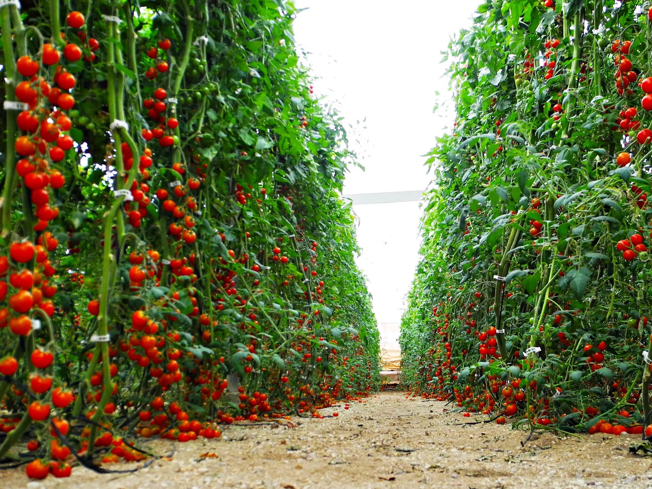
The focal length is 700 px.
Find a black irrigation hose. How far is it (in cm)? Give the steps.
Position in the image: (98, 468)
Opposite edges: (57, 436), (146, 467)
Apparent span = √((146 - 57)² + (467 - 436)²) = 94 px
Actual span ≈ 12.7 cm
Distance = focal length · actual span / apparent span = 700 · 12.7 / 94 = 94.6 cm
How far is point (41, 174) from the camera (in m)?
0.850
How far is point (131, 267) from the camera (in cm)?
101.9
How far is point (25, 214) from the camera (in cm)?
86.9
